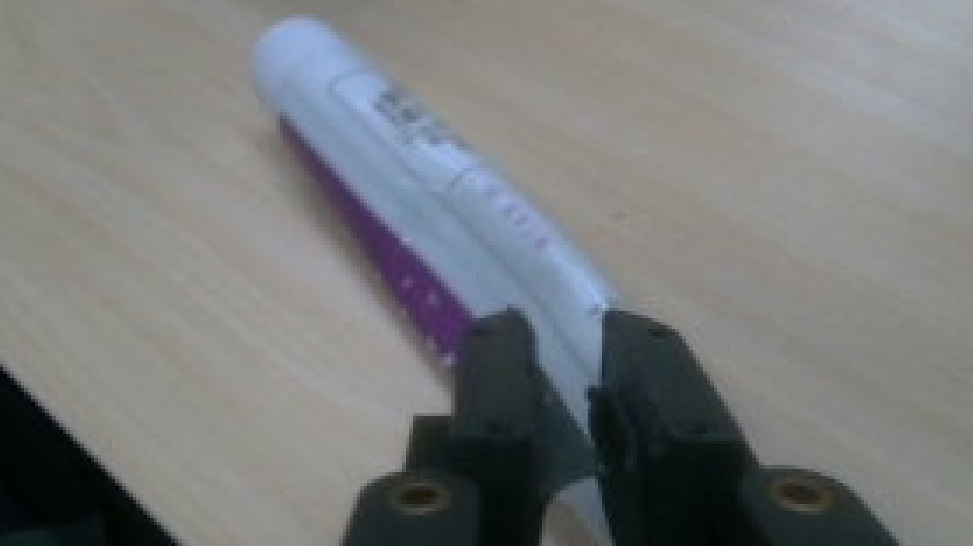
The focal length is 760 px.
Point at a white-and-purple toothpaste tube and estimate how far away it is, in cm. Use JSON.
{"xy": [474, 260], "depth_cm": 15.6}
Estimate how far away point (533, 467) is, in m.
0.079
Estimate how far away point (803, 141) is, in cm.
19.7
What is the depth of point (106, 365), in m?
0.176
